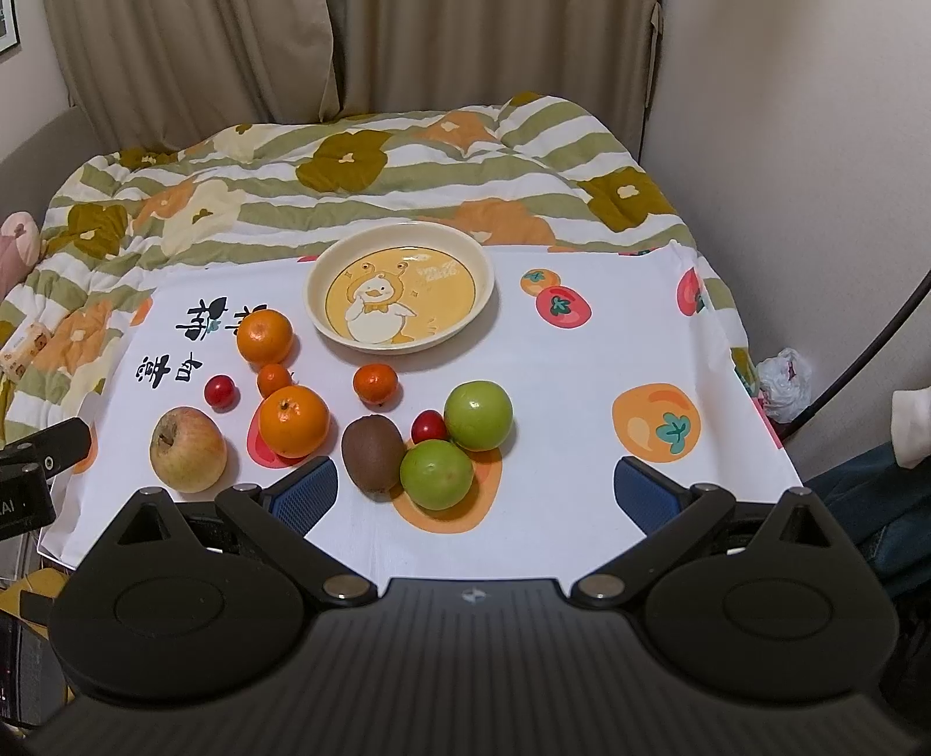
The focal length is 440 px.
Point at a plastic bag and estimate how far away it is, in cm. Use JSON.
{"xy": [785, 383], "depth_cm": 70.8}
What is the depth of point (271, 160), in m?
1.100
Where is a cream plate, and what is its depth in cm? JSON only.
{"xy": [402, 232], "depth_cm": 50.3}
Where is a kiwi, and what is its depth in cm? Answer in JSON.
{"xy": [372, 452], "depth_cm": 31.8}
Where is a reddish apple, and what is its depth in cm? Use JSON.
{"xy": [188, 449], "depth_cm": 28.5}
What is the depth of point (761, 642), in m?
0.037
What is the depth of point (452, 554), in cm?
30.0
